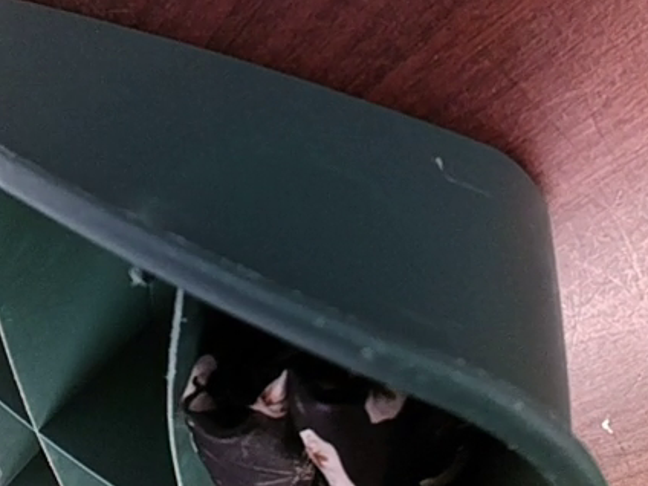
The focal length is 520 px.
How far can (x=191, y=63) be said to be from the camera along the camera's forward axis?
0.107 metres

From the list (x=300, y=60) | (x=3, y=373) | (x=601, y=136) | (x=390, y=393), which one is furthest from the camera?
(x=3, y=373)

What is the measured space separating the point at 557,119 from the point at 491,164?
25 millimetres

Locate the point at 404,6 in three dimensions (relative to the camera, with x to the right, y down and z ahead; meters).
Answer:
(0.018, -0.053, 0.108)

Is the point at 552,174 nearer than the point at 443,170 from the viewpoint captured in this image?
No

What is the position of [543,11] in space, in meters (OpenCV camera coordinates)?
(0.047, -0.049, 0.096)

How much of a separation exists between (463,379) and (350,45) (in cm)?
9.6

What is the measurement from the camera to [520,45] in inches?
4.01

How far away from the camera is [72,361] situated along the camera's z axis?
146 millimetres

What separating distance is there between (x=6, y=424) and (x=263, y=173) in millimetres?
220

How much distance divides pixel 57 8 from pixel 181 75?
0.091 metres

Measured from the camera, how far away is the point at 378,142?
0.090 m

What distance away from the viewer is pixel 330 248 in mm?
53

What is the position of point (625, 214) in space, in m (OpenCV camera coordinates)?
(0.072, -0.006, 0.110)

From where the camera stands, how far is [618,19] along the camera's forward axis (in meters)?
0.090

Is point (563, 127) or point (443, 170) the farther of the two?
point (563, 127)

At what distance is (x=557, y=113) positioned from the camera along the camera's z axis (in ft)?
0.347

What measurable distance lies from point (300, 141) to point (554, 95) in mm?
62

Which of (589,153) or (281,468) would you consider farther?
(589,153)

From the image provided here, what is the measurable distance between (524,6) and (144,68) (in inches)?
3.19

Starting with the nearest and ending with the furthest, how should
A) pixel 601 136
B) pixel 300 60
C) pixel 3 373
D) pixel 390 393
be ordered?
pixel 390 393, pixel 601 136, pixel 300 60, pixel 3 373

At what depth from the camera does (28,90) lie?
70 millimetres

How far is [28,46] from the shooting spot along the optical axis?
92 mm
